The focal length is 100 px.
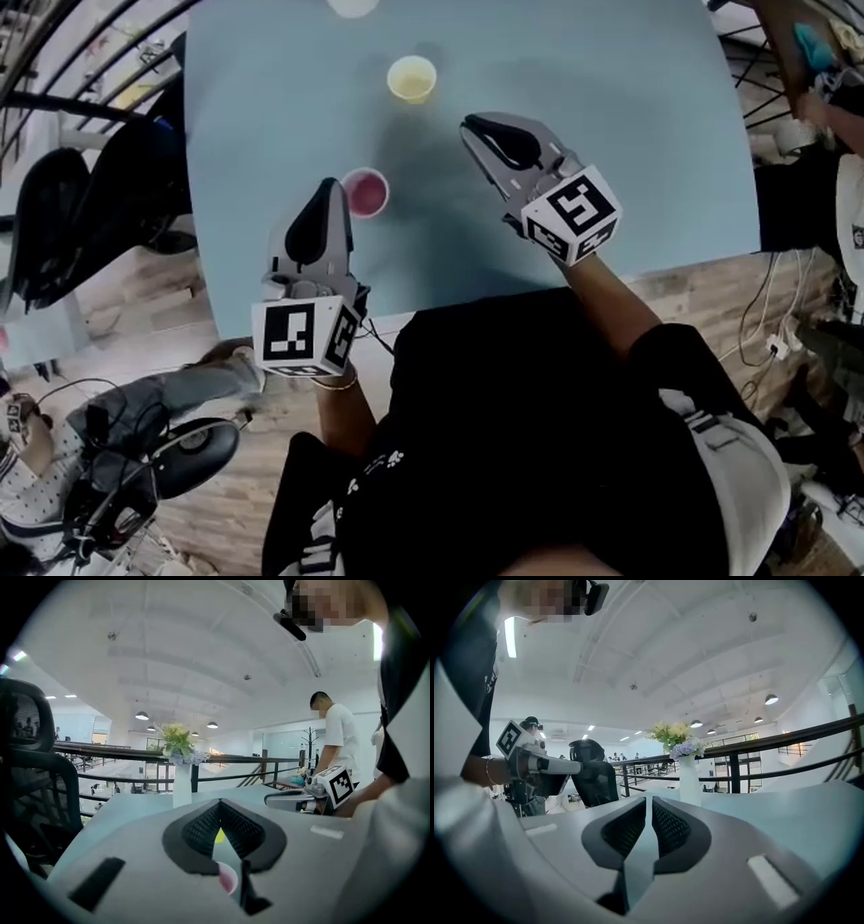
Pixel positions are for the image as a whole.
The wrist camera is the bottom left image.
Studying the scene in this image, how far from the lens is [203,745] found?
6289mm

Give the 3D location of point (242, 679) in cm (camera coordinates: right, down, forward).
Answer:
(87.1, -247.5, 305.5)

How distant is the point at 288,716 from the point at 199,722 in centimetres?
478.4

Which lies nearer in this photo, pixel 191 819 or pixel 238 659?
pixel 191 819

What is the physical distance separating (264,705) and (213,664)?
242.0 cm

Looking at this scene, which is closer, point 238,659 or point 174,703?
point 238,659

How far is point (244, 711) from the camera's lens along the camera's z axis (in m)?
4.444

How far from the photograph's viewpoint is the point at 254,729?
422.7 cm

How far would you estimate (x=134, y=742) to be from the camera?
4.945 m

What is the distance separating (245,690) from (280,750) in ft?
10.547

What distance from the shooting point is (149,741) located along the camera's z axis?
5.502 meters

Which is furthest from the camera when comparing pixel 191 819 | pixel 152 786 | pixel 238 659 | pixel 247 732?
pixel 152 786

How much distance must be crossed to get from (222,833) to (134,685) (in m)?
4.900

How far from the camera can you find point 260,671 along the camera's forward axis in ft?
8.362

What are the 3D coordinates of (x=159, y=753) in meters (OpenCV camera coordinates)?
(-0.419, 0.021, 0.681)

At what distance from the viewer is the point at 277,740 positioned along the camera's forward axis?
4646mm

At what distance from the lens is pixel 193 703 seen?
4615 millimetres
